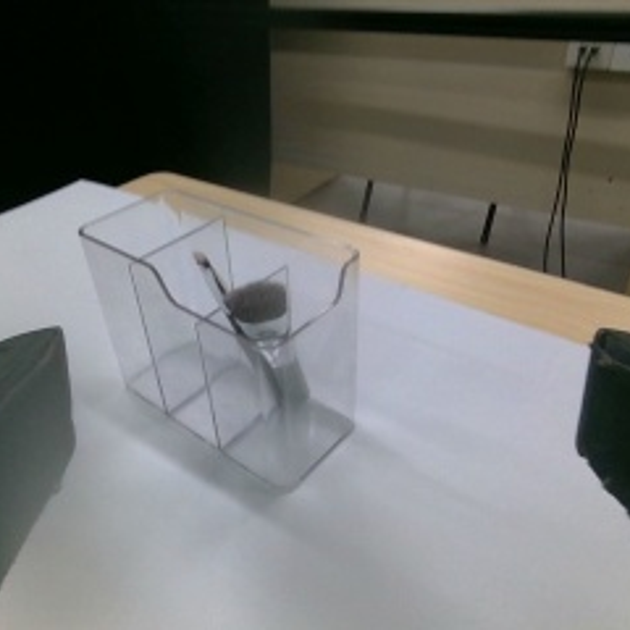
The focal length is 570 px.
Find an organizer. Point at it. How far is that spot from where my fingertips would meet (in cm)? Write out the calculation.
Where the fingertips would meet: at (320, 347), depth ≈ 11.2 cm
Organizer: at (258, 387), depth ≈ 22.9 cm
Forward = object depth − fingertip depth = 22.9 − 11.2 = 11.7 cm
Right of the fingertips ≈ -1.5 cm
Down from the fingertips ≈ 2.3 cm
Total distance = √(forward² + right² + down²) = √(11.7² + (-1.5)² + 2.3²) = 12.0 cm
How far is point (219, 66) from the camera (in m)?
1.16
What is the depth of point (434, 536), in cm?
23.7
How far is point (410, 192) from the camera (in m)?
2.14
